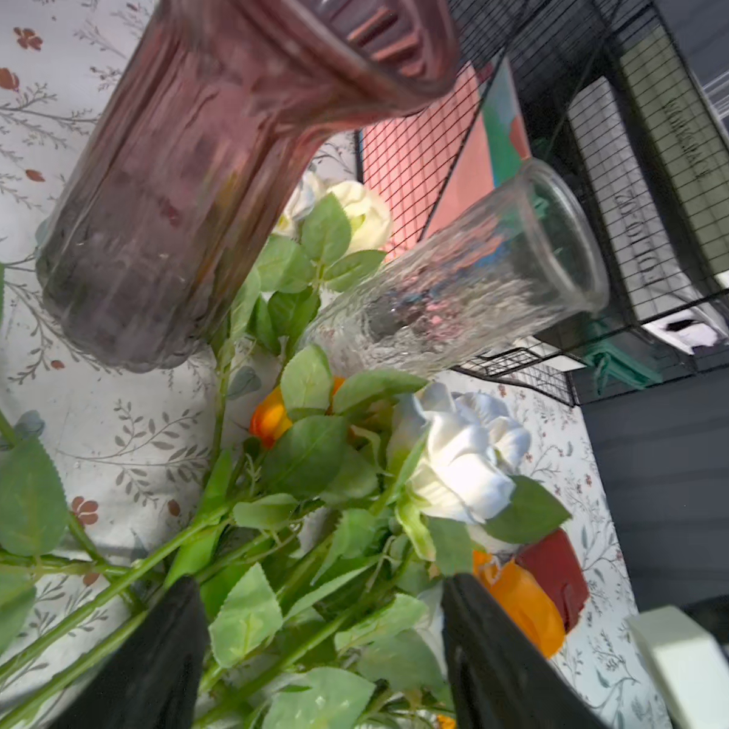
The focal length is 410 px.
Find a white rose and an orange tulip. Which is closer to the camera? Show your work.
White rose: at (463, 487), depth ≈ 21.0 cm
Orange tulip: at (508, 583), depth ≈ 32.3 cm
Compare the depths: 21.0 < 32.3
Closer: white rose
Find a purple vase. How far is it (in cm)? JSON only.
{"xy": [248, 79], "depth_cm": 11.2}
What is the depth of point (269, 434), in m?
0.24
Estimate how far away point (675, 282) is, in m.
0.37
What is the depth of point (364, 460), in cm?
24.3
